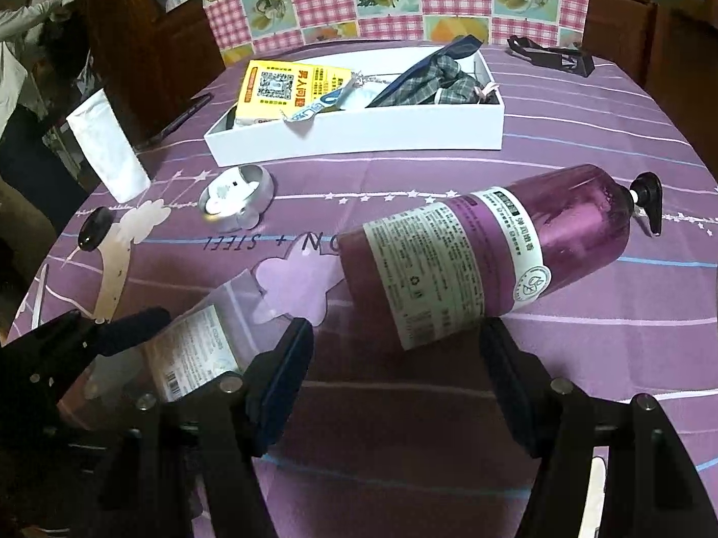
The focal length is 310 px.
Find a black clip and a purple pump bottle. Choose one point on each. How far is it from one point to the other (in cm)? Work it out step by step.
Black clip: at (551, 56), depth ≈ 35.7 cm
Purple pump bottle: at (491, 249), depth ≈ 10.9 cm
Gap across the image ≈ 33.9 cm
Depth gap = 35.7 - 10.9 = 24.8 cm
Straight-line distance = sqrt(gap across the image^2 + depth gap^2) = sqrt(33.9^2 + 24.8^2) = 42.0 cm
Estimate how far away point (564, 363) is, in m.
0.12
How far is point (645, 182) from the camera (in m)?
0.14
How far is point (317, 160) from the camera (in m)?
0.25
